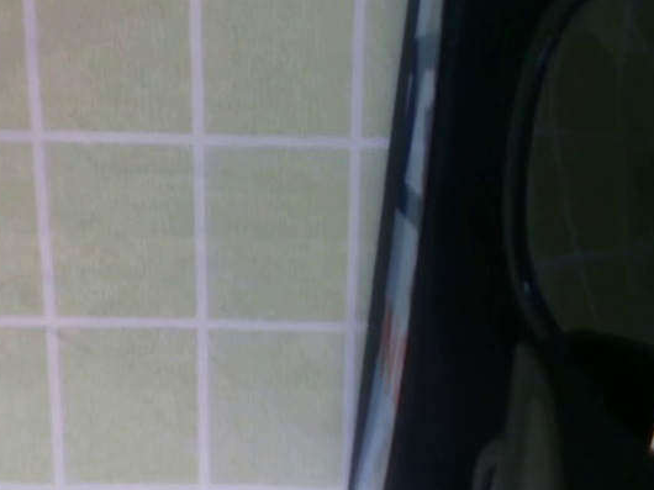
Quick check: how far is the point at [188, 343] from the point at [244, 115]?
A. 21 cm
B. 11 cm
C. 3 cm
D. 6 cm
D
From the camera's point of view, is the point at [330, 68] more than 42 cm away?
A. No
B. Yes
A
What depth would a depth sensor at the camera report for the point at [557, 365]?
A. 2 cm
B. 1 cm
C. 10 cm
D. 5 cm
C
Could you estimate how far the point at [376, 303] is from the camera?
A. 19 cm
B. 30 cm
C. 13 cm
A
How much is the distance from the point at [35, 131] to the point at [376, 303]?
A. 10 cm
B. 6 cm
A
